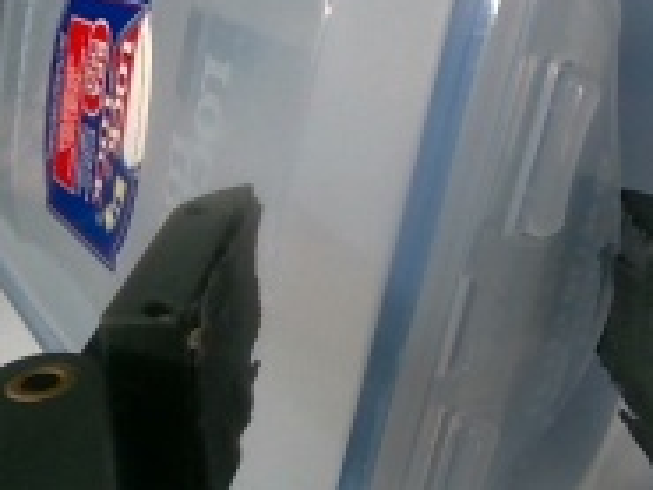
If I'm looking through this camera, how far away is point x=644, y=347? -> 86 mm
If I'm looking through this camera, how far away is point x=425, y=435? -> 89 mm
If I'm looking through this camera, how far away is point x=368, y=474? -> 89 mm
